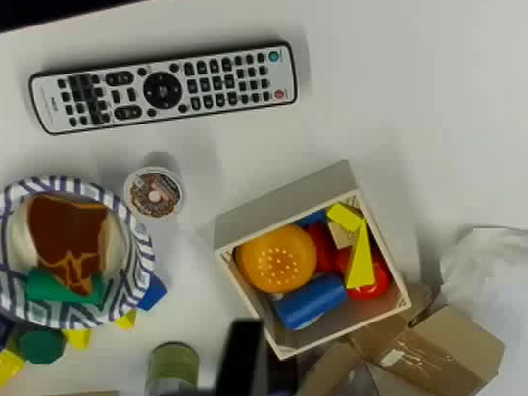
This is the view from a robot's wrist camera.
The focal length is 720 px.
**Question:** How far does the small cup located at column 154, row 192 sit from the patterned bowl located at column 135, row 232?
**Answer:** 0.041 meters

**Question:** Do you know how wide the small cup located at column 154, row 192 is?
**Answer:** 0.048 meters

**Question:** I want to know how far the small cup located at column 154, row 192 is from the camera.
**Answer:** 0.584 meters

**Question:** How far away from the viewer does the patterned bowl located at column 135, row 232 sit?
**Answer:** 0.601 meters

